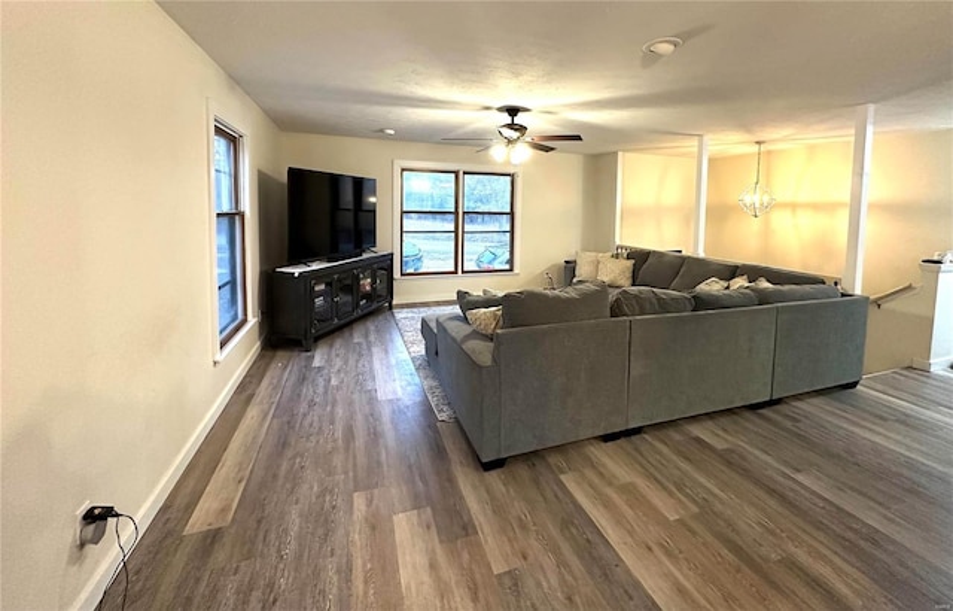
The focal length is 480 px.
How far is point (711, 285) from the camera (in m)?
4.559
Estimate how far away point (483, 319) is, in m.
3.080
